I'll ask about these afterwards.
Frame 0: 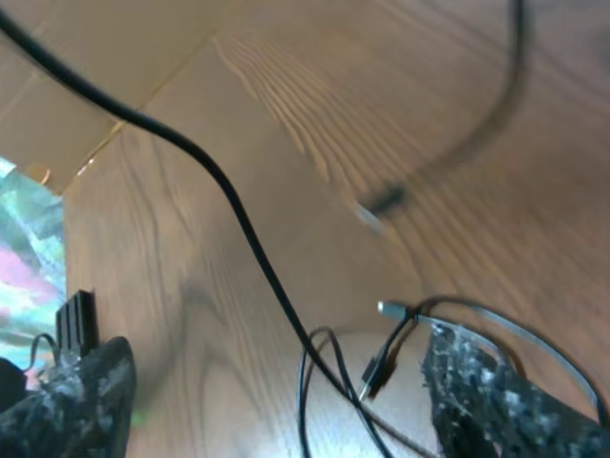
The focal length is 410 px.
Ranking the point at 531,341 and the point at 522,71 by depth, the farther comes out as the point at 522,71.
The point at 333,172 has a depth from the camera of 46 cm.
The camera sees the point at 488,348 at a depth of 30 cm.
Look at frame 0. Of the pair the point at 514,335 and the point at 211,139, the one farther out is the point at 211,139.
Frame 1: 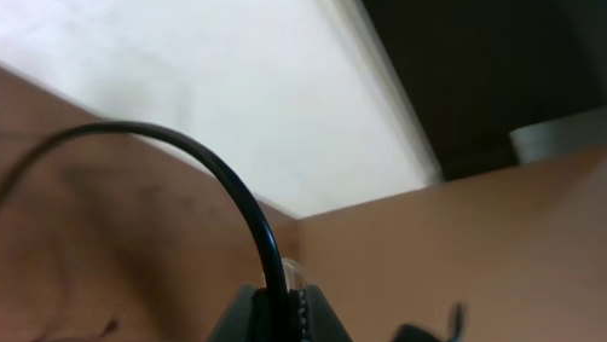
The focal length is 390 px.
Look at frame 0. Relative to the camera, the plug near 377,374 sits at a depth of 33 cm.
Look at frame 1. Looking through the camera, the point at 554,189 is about 86 cm away.
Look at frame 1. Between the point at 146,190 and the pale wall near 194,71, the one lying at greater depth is the point at 146,190.
